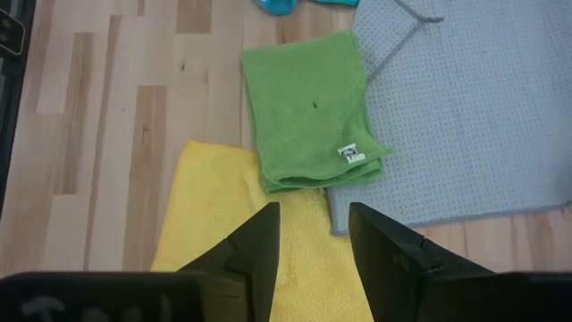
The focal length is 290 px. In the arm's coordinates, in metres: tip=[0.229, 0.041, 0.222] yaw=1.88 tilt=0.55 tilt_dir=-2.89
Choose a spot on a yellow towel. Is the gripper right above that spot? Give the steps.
Yellow towel: pixel (223, 223)
Where the gripper would land: (288, 216)
Offset right in the image ≈ -0.075 m
Offset up in the image ≈ -0.009 m
Image right, in the arm's axes = (cos(yaw), sin(yaw)) = (cos(1.88), sin(1.88)) = (-0.304, 0.953)
Image up, in the arm's axes = (-sin(yaw), cos(yaw)) = (-0.953, -0.304)
Move = offset right * image right + offset up * image up = -0.075 * (-0.304, 0.953) + (-0.009) * (-0.953, -0.304) = (0.031, -0.069) m
Goal = tip + move = (0.229, 0.041) + (0.031, -0.069) = (0.260, -0.028) m
Length of the move = sqrt(0.031^2 + (-0.069)^2) = 0.076 m
Lined up (within 0.02 m)? 0.076 >= 0.02, so no
